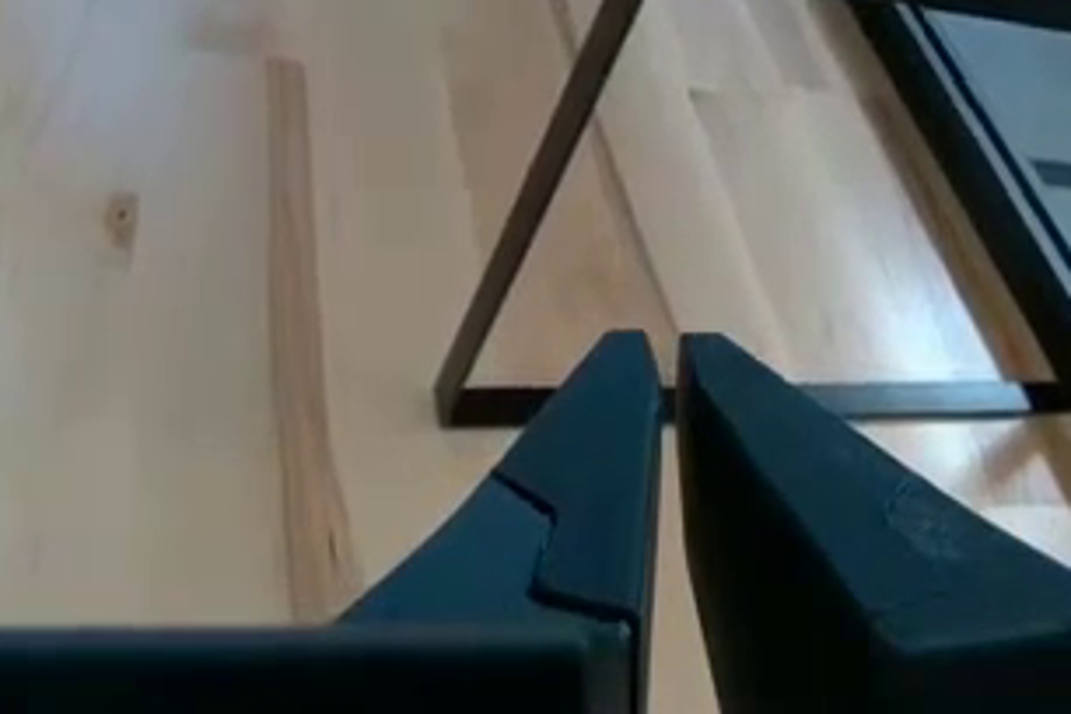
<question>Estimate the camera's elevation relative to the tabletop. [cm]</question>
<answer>It's 22.5 cm up.</answer>
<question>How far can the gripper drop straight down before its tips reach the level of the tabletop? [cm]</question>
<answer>The drop is 14.3 cm.</answer>
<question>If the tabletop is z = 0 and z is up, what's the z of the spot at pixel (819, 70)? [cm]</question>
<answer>It's 0.0 cm up.</answer>
